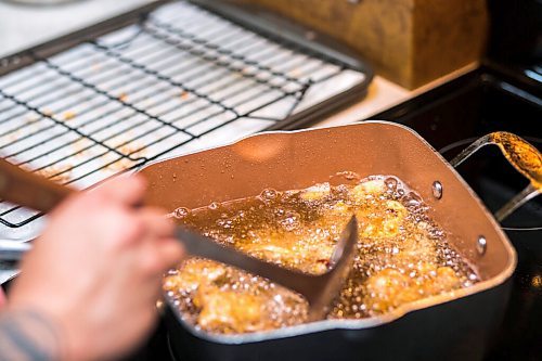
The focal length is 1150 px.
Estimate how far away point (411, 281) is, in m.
0.862
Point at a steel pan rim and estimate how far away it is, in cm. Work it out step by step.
Position in the image: (356, 322)
Endpoints: (167, 299), (505, 237)
Span in the image = √((505 - 167)² + (299 - 237)²) = 344 px
Actual span ≈ 23.0 cm
Depth = focal length · actual span / span in the image = 1150 · 23.0 / 344 = 76.9 cm
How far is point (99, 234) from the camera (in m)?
0.718
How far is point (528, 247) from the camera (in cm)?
97.4
